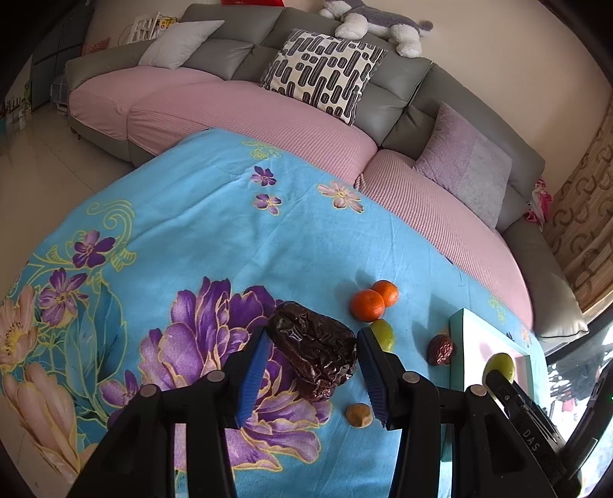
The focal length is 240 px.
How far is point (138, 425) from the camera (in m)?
0.047
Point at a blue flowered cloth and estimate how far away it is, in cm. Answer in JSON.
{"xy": [156, 279], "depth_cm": 18.9}
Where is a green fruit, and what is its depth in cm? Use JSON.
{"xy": [382, 329], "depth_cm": 22.9}
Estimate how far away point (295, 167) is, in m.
0.383
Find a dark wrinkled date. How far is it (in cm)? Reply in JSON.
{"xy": [313, 341], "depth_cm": 11.1}
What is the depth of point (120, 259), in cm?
17.9
